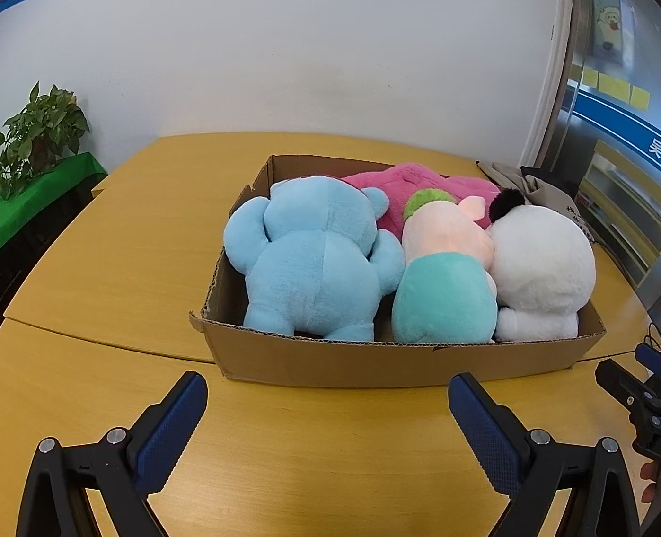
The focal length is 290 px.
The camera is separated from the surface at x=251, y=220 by 0.26 metres.
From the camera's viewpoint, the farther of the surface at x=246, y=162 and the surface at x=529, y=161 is the surface at x=529, y=161.
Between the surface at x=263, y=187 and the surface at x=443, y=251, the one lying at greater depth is the surface at x=263, y=187.
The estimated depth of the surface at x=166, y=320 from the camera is 0.28 metres.
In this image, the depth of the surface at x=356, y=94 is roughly 0.76 metres.
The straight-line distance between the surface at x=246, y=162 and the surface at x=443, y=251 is 0.53 metres.
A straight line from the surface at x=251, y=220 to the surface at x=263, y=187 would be 0.14 metres long.
